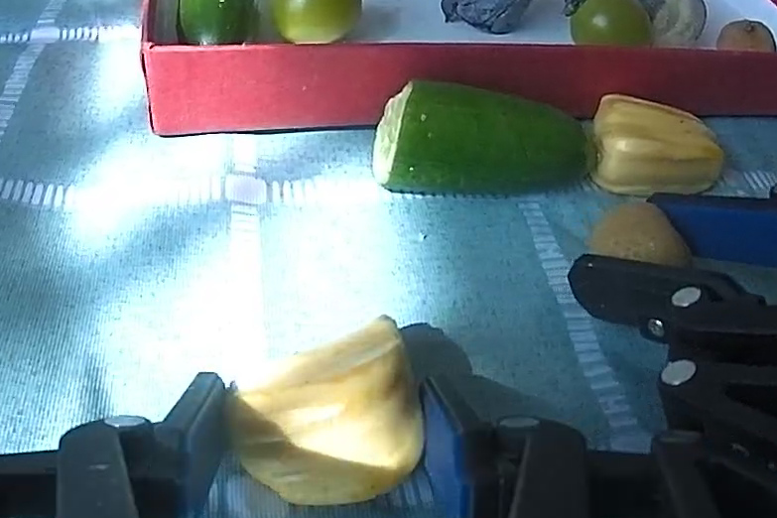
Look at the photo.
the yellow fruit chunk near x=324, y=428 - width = 3.7 cm
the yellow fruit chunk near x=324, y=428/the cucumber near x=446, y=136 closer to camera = the yellow fruit chunk
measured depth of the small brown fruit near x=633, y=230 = 19.4 cm
